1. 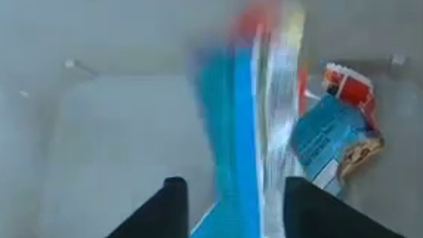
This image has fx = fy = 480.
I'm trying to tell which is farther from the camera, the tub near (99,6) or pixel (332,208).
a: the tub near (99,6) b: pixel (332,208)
a: the tub near (99,6)
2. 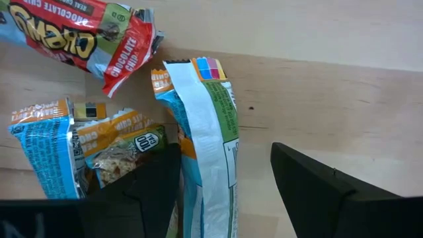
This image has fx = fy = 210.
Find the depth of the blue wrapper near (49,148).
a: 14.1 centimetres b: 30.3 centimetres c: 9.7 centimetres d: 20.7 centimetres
c: 9.7 centimetres
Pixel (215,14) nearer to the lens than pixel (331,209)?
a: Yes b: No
b: No
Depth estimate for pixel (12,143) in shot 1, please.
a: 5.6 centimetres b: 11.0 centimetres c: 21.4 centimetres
c: 21.4 centimetres
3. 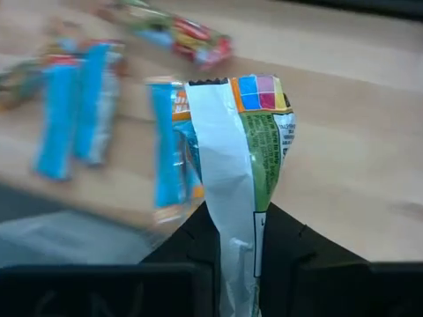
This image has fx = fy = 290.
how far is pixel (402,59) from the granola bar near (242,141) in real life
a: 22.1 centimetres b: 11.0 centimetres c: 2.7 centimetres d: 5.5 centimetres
a: 22.1 centimetres
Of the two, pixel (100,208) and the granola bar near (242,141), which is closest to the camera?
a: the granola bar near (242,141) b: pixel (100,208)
a: the granola bar near (242,141)
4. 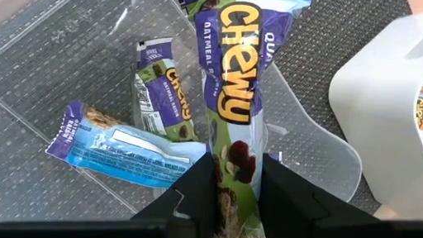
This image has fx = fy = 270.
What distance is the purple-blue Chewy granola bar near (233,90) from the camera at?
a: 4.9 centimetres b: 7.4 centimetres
b: 7.4 centimetres
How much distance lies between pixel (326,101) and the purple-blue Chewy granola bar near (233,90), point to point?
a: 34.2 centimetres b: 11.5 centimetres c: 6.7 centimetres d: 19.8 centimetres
d: 19.8 centimetres
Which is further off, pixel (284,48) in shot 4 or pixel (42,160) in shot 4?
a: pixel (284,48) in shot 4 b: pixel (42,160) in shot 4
a: pixel (284,48) in shot 4
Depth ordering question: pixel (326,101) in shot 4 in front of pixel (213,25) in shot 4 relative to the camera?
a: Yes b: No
b: No
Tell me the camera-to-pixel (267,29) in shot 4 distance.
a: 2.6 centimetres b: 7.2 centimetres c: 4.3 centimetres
b: 7.2 centimetres
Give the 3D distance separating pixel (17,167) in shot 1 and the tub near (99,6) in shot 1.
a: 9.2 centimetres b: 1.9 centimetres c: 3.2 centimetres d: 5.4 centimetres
a: 9.2 centimetres
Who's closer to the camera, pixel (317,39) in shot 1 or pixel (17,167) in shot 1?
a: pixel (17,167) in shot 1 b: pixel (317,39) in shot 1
b: pixel (317,39) in shot 1
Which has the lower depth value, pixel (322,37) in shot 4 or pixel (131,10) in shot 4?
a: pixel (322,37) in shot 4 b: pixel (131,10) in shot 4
b: pixel (131,10) in shot 4
